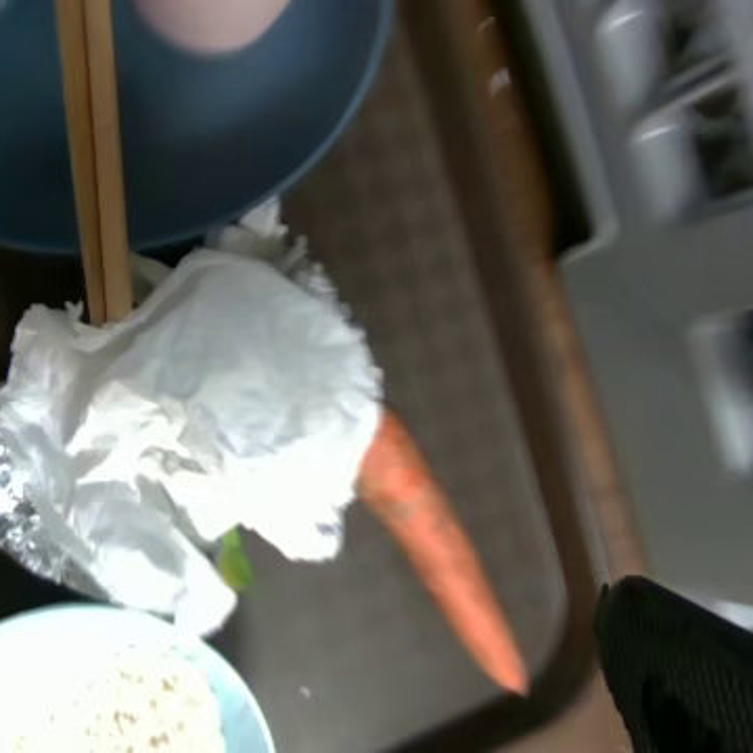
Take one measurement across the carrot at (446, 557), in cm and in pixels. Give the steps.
Physical size ≈ 2.1 cm
Edge pixels: (419, 574), (469, 544)
Size in the image = √((469 - 419)² + (574 - 544)²) = 58 px
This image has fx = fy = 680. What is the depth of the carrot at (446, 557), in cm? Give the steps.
Depth = focal length · physical size / size in the image = 680 · 2.1 / 58 = 24.6 cm
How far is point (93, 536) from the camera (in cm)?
19.1
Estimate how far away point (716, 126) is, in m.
0.213
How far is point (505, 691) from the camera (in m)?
0.274
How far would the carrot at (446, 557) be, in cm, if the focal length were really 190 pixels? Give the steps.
Depth = focal length · physical size / size in the image = 190 · 2.1 / 58 = 6.9 cm
